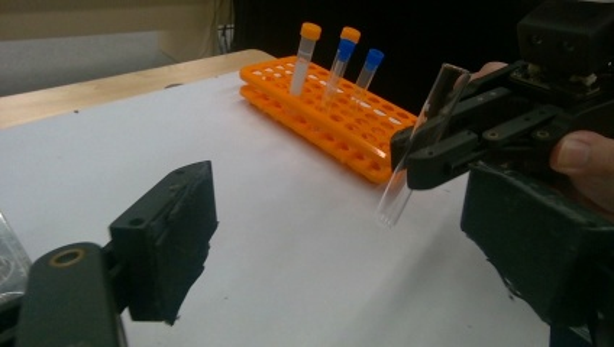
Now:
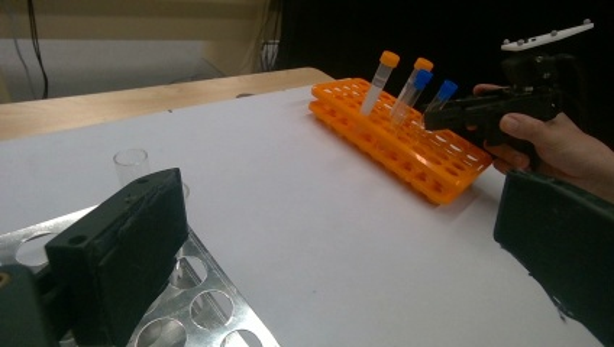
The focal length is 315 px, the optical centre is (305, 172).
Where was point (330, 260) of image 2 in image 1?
[249, 260]
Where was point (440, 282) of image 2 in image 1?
[373, 268]
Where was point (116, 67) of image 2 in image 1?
[64, 67]
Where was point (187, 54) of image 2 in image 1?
[142, 47]
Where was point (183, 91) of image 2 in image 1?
[101, 88]
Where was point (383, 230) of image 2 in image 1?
[313, 218]
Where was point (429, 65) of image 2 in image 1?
[356, 35]
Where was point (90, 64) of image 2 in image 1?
[34, 66]
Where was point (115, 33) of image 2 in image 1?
[52, 30]
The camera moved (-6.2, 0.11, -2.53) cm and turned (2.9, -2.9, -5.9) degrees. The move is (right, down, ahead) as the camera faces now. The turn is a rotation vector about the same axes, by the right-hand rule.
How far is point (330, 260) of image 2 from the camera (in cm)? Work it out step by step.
In image 1: (249, 260)
Lens distortion: small
With the camera's turn undone = (249, 260) rotated by (-2.9, 2.9, 5.9) degrees = (255, 271)
Disparity in x = 255 - 330 = -75 px
Pixels from centre = 255 - 305 = -50 px
Depth = (focal length · move right - pixels from centre · move ahead) / disparity = (315 · (-6.2) - (-50) · (-2.53)) / (-75) = (-1953 - 126.5) / (-75) = -2079.5 / (-75) = 27.7 cm
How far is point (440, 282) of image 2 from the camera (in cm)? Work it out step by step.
In image 1: (373, 268)
Lens distortion: small
With the camera's turn undone = (373, 268) rotated by (-2.9, 2.9, 5.9) degrees = (380, 294)
Disparity in x = 380 - 440 = -60 px
Pixels from centre = 380 - 305 = 75 px
Depth = (focal length · move right - pixels from centre · move ahead) / disparity = (315 · (-6.2) - 75 · (-2.53)) / (-60) = (-1953 - (-189.75)) / (-60) = -1763.25 / (-60) = 29.4 cm
